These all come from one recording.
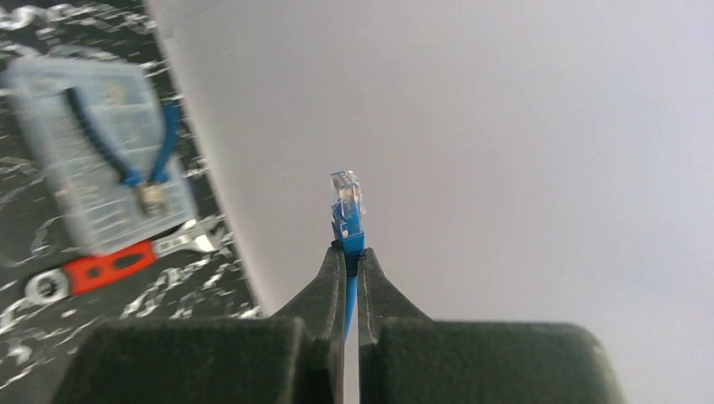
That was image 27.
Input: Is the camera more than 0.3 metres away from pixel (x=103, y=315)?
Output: Yes
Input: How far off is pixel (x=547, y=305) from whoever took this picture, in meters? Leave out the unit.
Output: 0.484
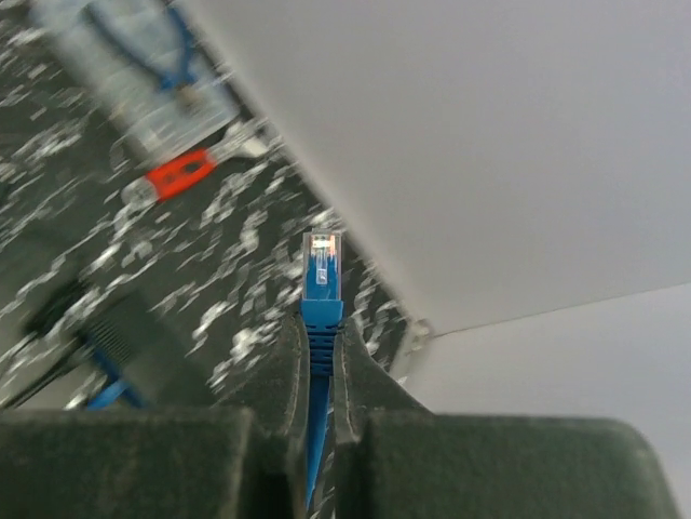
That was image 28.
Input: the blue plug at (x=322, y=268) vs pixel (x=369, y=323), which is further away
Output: pixel (x=369, y=323)
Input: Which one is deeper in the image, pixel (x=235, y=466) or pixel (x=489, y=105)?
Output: pixel (x=489, y=105)
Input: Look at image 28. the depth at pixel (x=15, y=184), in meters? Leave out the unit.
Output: 0.416
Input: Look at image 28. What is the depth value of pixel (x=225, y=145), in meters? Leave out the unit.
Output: 0.616
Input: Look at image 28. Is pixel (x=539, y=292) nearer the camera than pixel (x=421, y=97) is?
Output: No
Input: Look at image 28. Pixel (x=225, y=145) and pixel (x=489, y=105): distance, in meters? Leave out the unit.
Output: 0.342
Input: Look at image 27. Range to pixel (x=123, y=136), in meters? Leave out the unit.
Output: 0.408
